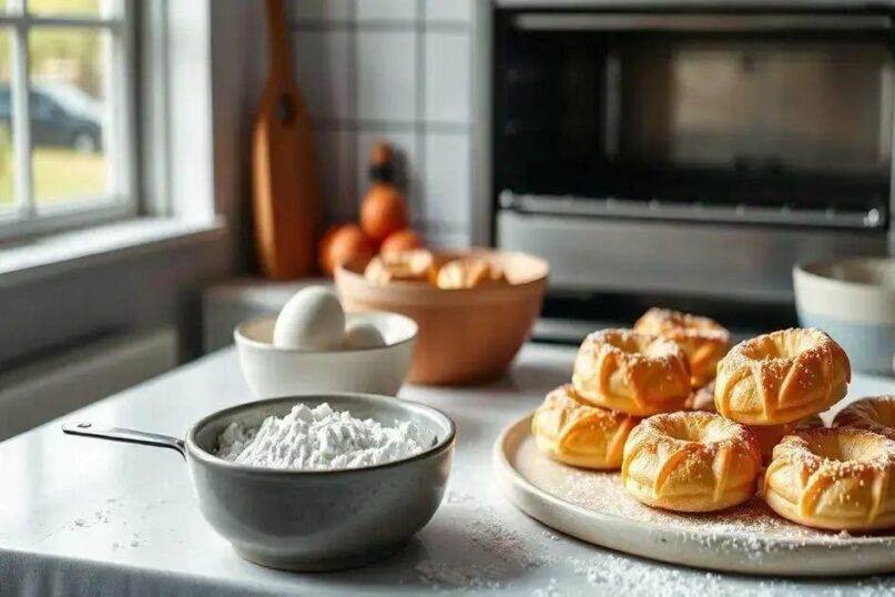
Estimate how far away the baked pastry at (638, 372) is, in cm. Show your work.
Edges: (571, 373), (690, 372)
Physical span ≈ 9.9 cm
Span in pixels = √((690 - 571)² + (373 - 372)²) = 119 px
Focal length ≈ 1270 px
Distance = focal length × physical span / span in pixels = 1270 × 9.9 / 119 = 105.7 cm
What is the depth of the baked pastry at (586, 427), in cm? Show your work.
Edges: (532, 414), (622, 457)
Physical span ≈ 8.2 cm
Span in pixels = √((622 - 532)² + (457 - 414)²) = 100 px
Distance = focal length × physical span / span in pixels = 1270 × 8.2 / 100 = 104.1 cm
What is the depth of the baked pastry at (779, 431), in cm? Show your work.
Edges: (759, 446), (823, 421)
Physical span ≈ 5.6 cm
Span in pixels = √((823 - 759)² + (446 - 421)²) = 69 px
Distance = focal length × physical span / span in pixels = 1270 × 5.6 / 69 = 103.1 cm
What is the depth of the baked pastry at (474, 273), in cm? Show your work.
Edges: (434, 280), (505, 274)
Physical span ≈ 8.0 cm
Span in pixels = √((505 - 434)² + (280 - 274)²) = 71 px
Distance = focal length × physical span / span in pixels = 1270 × 8.0 / 71 = 143.1 cm
